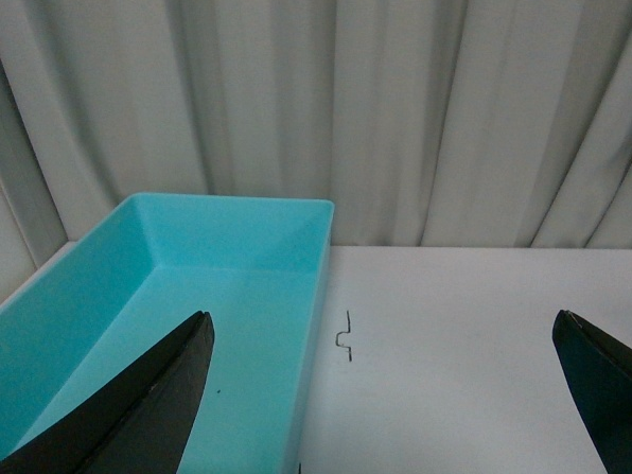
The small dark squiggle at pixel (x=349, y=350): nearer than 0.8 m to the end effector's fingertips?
yep
